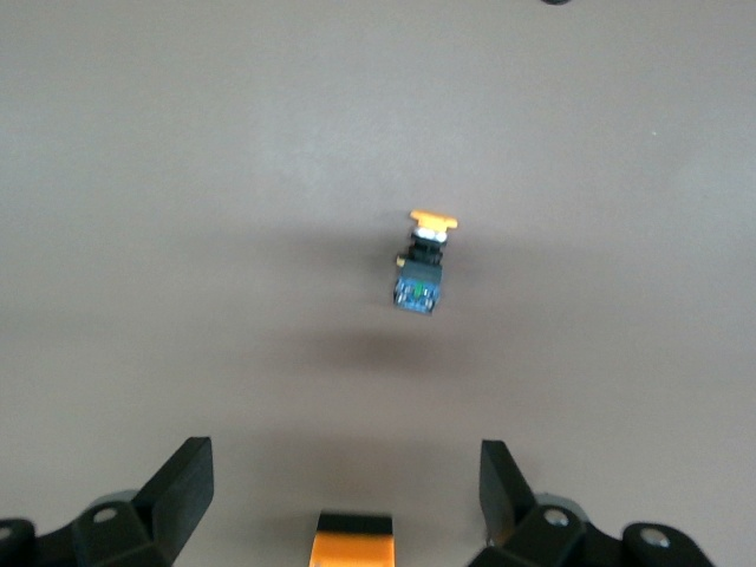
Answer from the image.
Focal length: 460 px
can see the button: Yes.
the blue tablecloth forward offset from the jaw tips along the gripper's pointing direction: Can't see any blue tablecloth.
